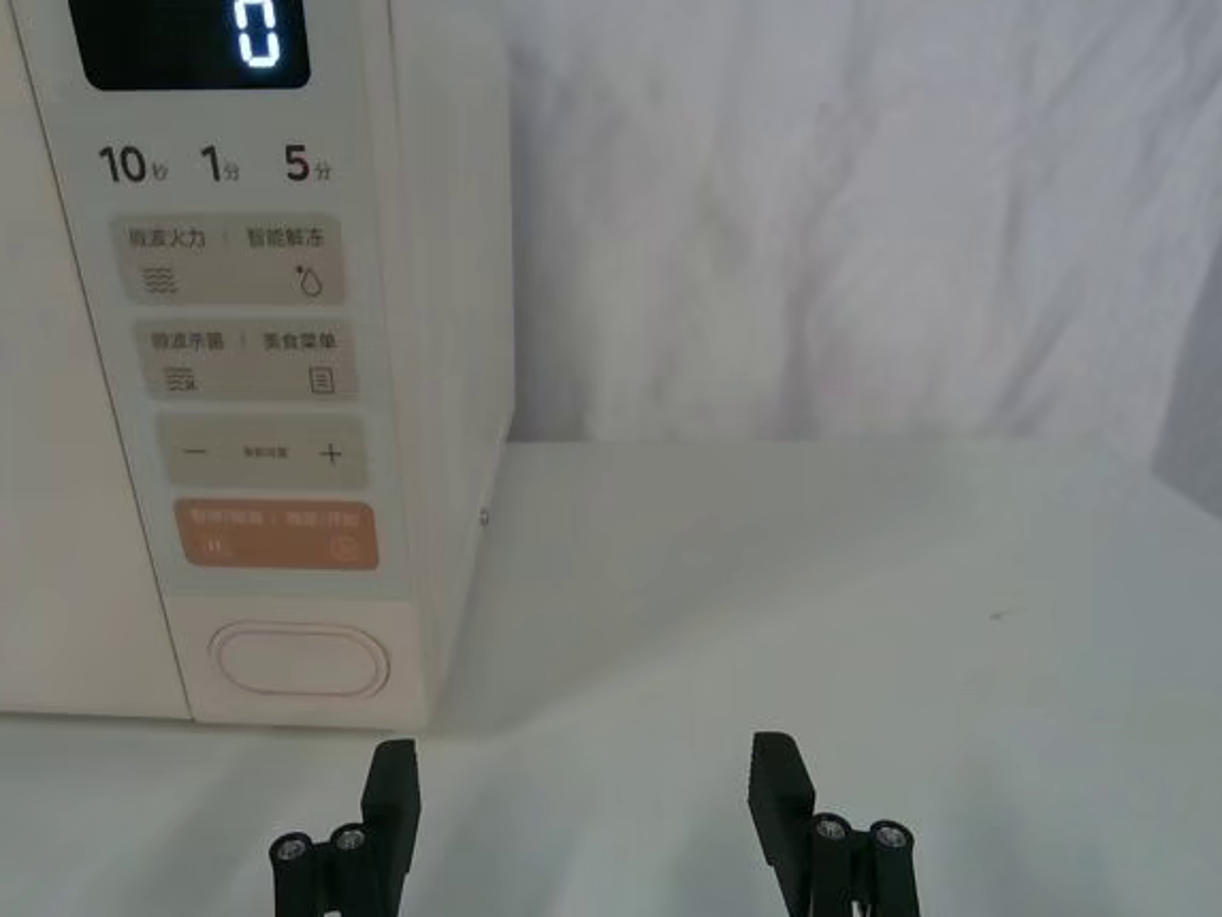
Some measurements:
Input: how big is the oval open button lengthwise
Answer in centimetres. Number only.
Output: 5.6
